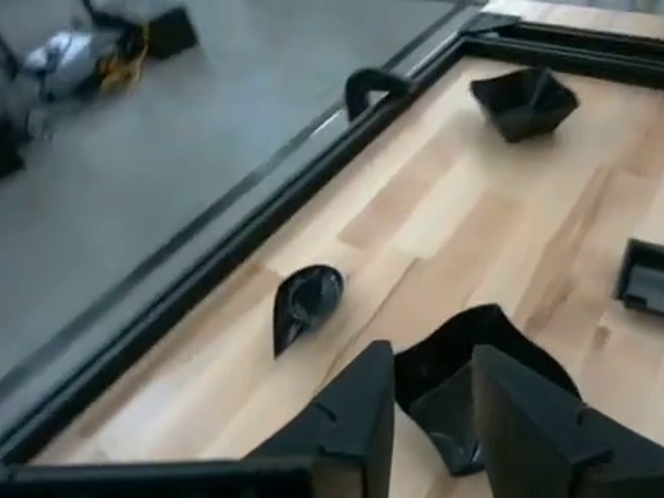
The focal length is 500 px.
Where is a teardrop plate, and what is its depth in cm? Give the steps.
Pixel: (305, 300)
Opposite edges: (272, 323), (340, 276)
Apparent size = √((340 − 272)² + (323 − 276)²) = 83 px
Physical size ≈ 6.4 cm
Depth = focal length × physical size / apparent size = 500 × 6.4 / 83 = 38.6 cm
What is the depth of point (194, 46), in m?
2.865
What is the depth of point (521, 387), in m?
0.083
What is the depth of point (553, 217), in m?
0.406
